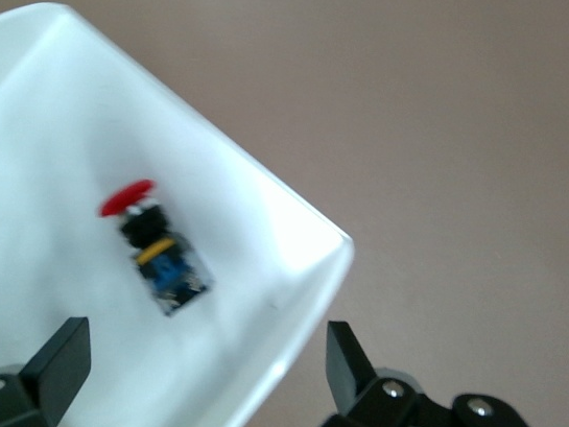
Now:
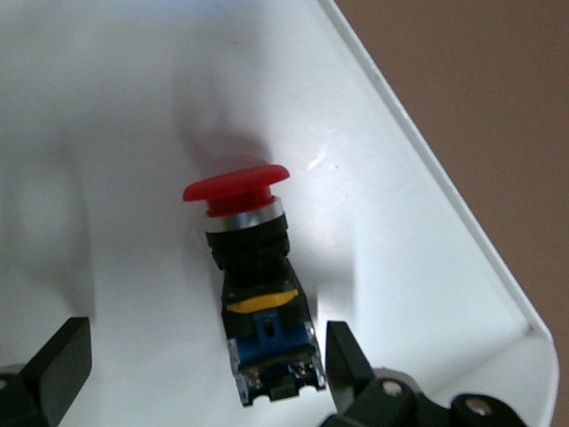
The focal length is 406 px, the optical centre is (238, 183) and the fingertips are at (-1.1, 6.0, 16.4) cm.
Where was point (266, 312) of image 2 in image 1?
[158, 257]
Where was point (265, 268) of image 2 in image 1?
[152, 235]
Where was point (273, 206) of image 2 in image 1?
[148, 200]
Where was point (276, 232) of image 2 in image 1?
[153, 213]
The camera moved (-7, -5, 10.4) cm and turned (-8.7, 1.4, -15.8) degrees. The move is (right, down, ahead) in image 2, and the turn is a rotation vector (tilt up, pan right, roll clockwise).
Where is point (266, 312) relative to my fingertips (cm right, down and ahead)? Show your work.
In image 1: (158, 257)
Lens distortion: small
With the camera's turn undone = (158, 257) rotated by (8.7, -1.4, 15.8) degrees = (140, 170)
Disparity in y = 170 − 312 = -142 px
Pixels from centre = 170 − 183 = -13 px
Depth = (focal length × move down − pixels from centre × move ahead) ÷ disparity = (406 × (-5) − (-13) × 10.4) ÷ (-142) = (-2030 − (-135.2)) ÷ (-142) = -1894.8 ÷ (-142) = 13.3 cm
Right of the camera = (x − centre x) × depth ÷ focal length = (266 − 238) × 13.3 ÷ 406 = 0.9 cm
Down from the camera = (y − centre y) × depth ÷ focal length = (312 − 183) × 13.3 ÷ 406 = 4.2 cm
Offset = (right, down, depth) − fingertips = (0.9, 4.2, 13.3) − (-1.1, 6.0, 16.4) = (2.0, -1.8, -3.1) cm
Between the fingers? no
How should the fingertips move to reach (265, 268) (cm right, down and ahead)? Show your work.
In image 1: (152, 235)
Lens distortion: small
With the camera's turn undone = (152, 235) rotated by (8.7, -1.4, 15.8) degrees = (139, 147)
Disparity in x = 139 − 265 = -126 px
Pixels from centre = 139 − 238 = -99 px
Depth = (focal length × move right − pixels from centre × move ahead) ÷ disparity = (406 × (-7) − (-99) × 10.4) ÷ (-126) = (-2842 − (-1029.6)) ÷ (-126) = -1812.4 ÷ (-126) = 14.4 cm
Right of the camera = (x − centre x) × depth ÷ focal length = (265 − 238) × 14.4 ÷ 406 = 1.0 cm
Down from the camera = (y − centre y) × depth ÷ focal length = (268 − 183) × 14.4 ÷ 406 = 3.0 cm
Offset = (right, down, depth) − fingertips = (1.0, 3.0, 14.4) − (-1.1, 6.0, 16.4) = (2.1, -3.0, -2.0) cm
Between the fingers? no
